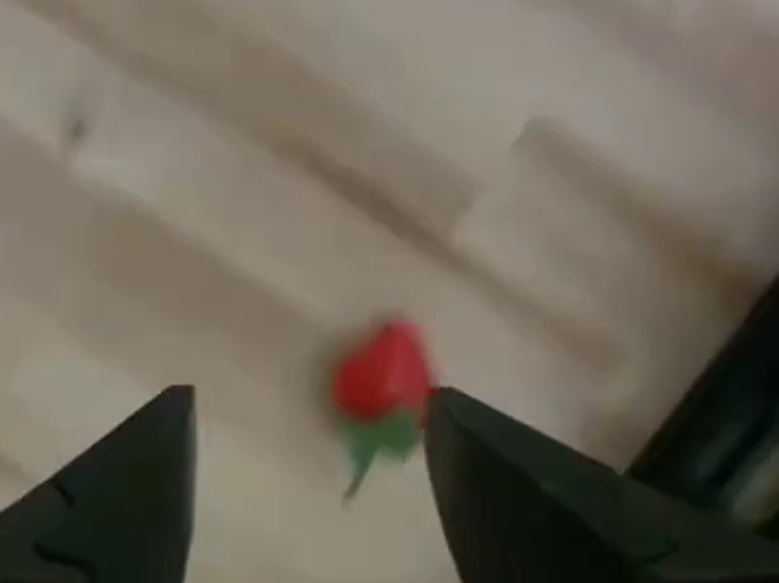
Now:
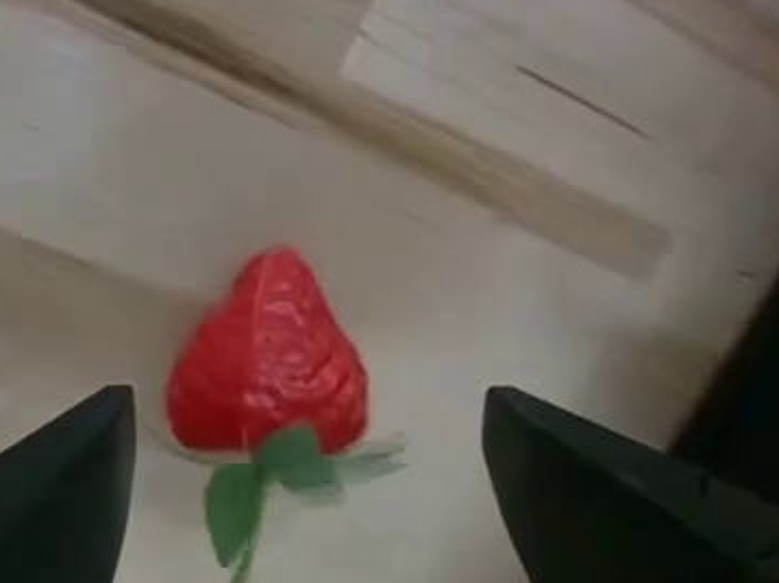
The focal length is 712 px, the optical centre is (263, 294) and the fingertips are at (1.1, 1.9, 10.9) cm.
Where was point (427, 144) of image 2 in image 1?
[494, 280]
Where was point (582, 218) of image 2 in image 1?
[576, 336]
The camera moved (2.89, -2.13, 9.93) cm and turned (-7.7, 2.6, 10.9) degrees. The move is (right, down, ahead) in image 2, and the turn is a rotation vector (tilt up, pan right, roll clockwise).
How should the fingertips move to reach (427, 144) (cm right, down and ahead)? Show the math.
Match in image 1: (494, 280)
Lens distortion: small
Corrected for the turn = (494, 280) rotated by (7.7, -2.6, -10.9) degrees = (446, 144)
Disparity in x = 446 − 427 = 19 px
Pixels from centre = 446 − 263 = 183 px
Depth = (focal length × move right − pixels from centre × move ahead) / disparity = (712 × 2.89 − 183 × 9.93) / 19 = (2057.68 − 1817.19) / 19 = 240.49 / 19 = 12.7 cm
Right of the camera = (x − centre x) × depth / focal length = (427 − 263) × 12.7 / 712 = 2.9 cm
Down from the camera = (y − centre y) × depth / focal length = (144 − 294) × 12.7 / 712 = -2.7 cm
From the fingertips = (right, down, depth) − fingertips = (2.9, -2.7, 12.7) − (1.1, 1.9, 10.9) = (1.8, -4.6, 1.8) cm
Between the fingers? no
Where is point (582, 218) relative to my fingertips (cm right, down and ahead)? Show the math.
Match in image 1: (576, 336)
Lens distortion: small
Corrected for the turn = (576, 336) rotated by (7.7, -2.6, -10.9) degrees = (533, 185)
Disparity in x = 533 − 582 = -49 px
Pixels from centre = 533 − 263 = 270 px
Depth = (focal length × move right − pixels from centre × move ahead) / disparity = (712 × 2.89 − 270 × 9.93) / (-49) = (2057.68 − 2681.1) / (-49) = -623.42 / (-49) = 12.7 cm
Right of the camera = (x − centre x) × depth / focal length = (582 − 263) × 12.7 / 712 = 5.7 cm
Down from the camera = (y − centre y) × depth / focal length = (218 − 294) × 12.7 / 712 = -1.4 cm
From the fingertips = (right, down, depth) − fingertips = (5.7, -1.4, 12.7) − (1.1, 1.9, 10.9) = (4.6, -3.3, 1.8) cm
Between the fingers? no
